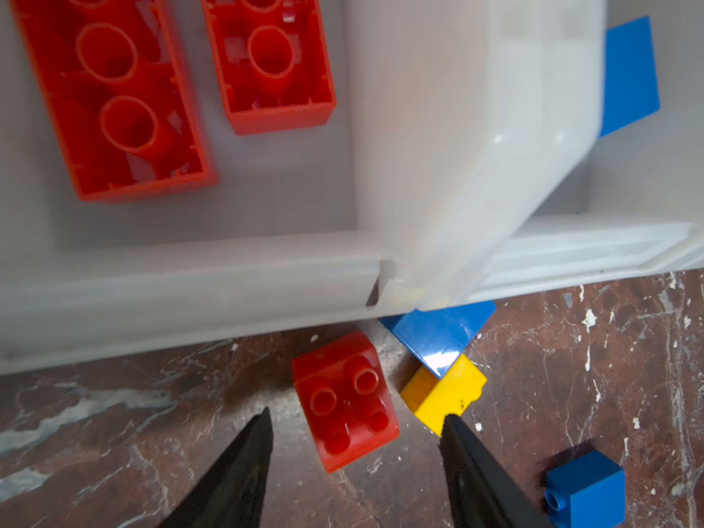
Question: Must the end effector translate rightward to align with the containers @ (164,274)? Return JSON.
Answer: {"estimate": false}

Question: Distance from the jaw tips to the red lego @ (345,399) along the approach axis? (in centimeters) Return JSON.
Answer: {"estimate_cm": 1.6}

